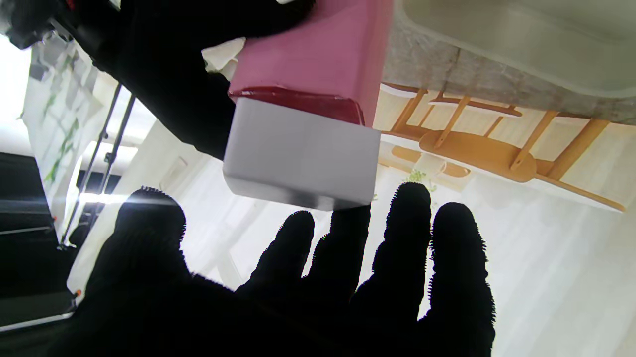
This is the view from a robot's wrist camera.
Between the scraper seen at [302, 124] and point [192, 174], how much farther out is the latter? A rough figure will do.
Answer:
820 millimeters
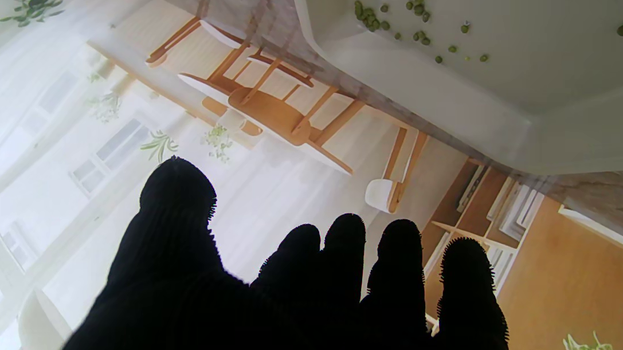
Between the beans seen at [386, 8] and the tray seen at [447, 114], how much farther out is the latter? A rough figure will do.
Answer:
41 millimeters
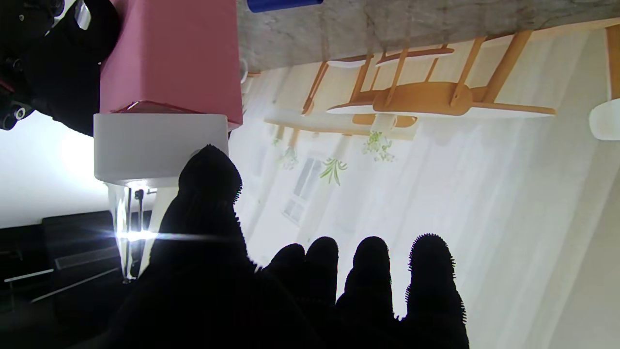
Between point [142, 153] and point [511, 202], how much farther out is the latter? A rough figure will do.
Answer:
195 millimeters
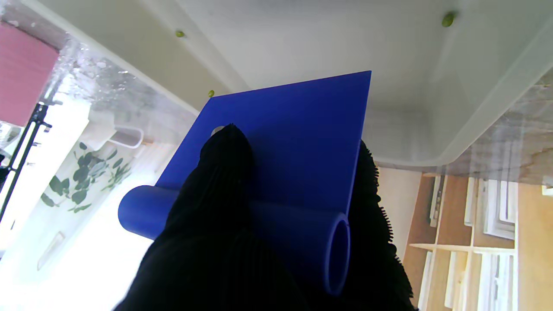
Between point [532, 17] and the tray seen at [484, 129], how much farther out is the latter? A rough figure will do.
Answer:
50 millimeters
